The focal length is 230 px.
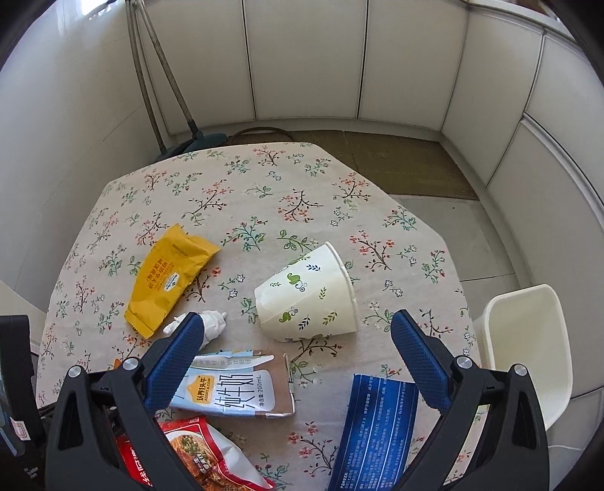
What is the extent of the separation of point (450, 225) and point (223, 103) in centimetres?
90.3

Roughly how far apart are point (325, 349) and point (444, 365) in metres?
0.144

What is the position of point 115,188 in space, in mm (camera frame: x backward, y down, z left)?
(-339, -119, 354)

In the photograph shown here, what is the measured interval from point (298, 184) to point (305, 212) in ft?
0.166

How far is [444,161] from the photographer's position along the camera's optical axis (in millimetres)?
797

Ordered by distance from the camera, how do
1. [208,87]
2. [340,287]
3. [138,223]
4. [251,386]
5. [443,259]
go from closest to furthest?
1. [251,386]
2. [340,287]
3. [443,259]
4. [138,223]
5. [208,87]

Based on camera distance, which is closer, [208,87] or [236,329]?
[236,329]

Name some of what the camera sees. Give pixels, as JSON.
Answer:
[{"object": "white bin", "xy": [529, 340]}]

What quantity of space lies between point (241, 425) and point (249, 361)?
0.066m

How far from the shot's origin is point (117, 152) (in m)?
0.510

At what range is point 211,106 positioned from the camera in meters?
0.732

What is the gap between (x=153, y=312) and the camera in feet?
0.669

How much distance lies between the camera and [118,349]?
18.7 centimetres

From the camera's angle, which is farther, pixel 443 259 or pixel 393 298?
pixel 443 259

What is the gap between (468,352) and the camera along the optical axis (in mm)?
177

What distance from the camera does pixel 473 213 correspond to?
63.5 cm

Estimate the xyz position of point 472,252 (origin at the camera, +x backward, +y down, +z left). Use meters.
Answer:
(-0.551, 0.008, -0.522)

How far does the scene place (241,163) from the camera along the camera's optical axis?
1.084 ft
